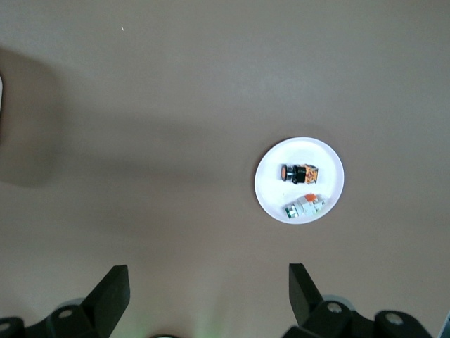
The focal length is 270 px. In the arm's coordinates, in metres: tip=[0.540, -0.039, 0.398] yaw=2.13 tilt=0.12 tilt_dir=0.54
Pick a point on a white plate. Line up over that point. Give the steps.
White plate: pixel (275, 193)
Spot straight below the gripper: (219, 152)
Error right in the picture ~ 0.117 m
Error up in the picture ~ -0.086 m
Picture right, in the arm's axes = (cos(yaw), sin(yaw)) = (cos(2.13), sin(2.13)) = (-0.531, 0.848)
Picture up, in the arm's axes = (-sin(yaw), cos(yaw)) = (-0.848, -0.531)
Move = error right * picture right + error up * picture up = 0.117 * (-0.531, 0.848) + (-0.086) * (-0.848, -0.531) = (0.011, 0.145) m
New position = tip + move = (0.540, -0.039) + (0.011, 0.145) = (0.551, 0.106) m
Length of the move = sqrt(0.011**2 + 0.145**2) = 0.145 m
Lined up already (within 0.02 m)? 0.145 >= 0.02, so no
